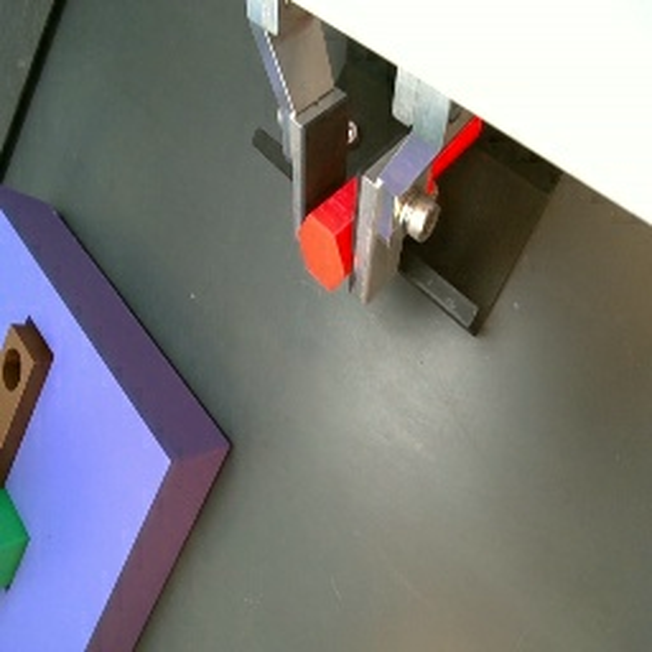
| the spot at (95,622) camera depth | 21.0cm |
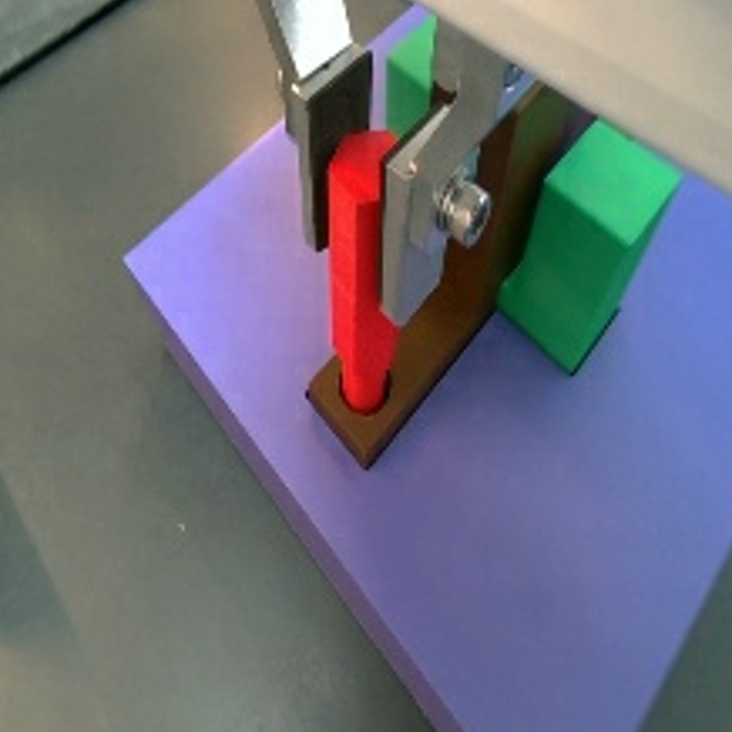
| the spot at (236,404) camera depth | 19.9cm |
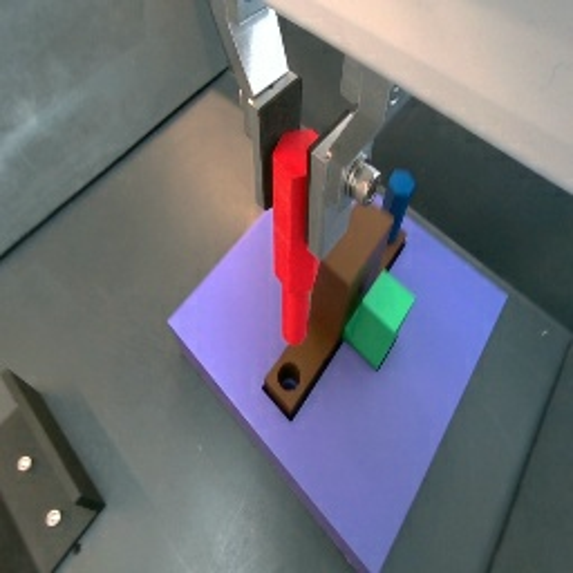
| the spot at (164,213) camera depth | 44.2cm |
